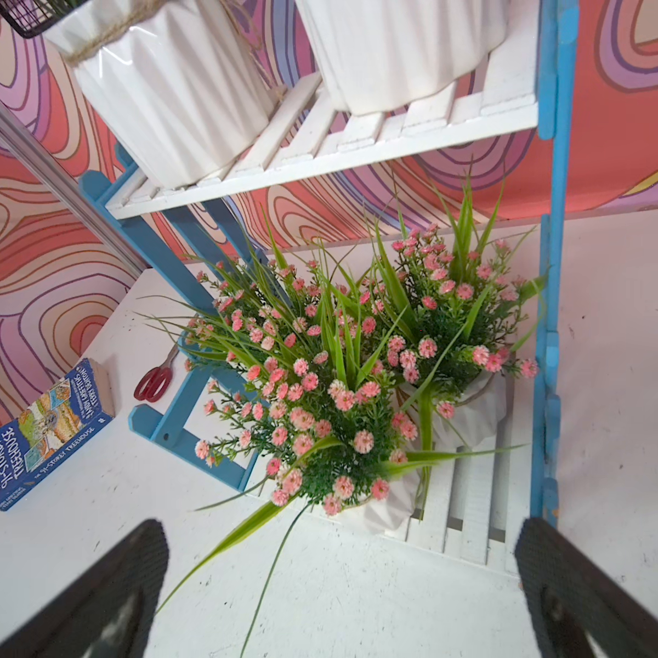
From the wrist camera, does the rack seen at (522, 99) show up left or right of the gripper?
The rack seen at (522, 99)? right.

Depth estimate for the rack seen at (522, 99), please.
Its depth is about 13.6 centimetres.

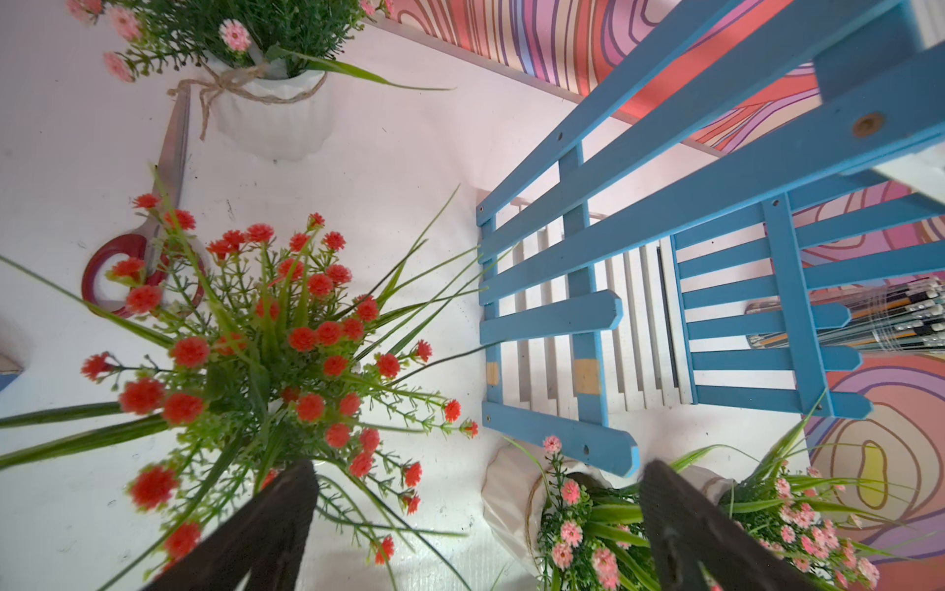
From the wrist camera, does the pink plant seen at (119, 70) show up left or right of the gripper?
The pink plant seen at (119, 70)? left.

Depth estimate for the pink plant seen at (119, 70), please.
Its depth is about 14.3 centimetres.

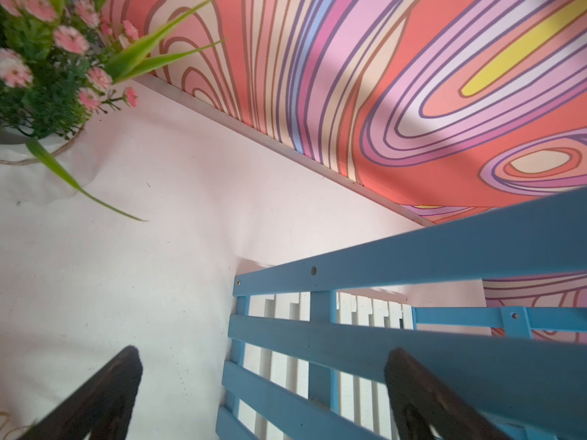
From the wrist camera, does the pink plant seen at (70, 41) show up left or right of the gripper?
The pink plant seen at (70, 41)? left.

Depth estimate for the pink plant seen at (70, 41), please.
Its depth is about 9.9 centimetres.

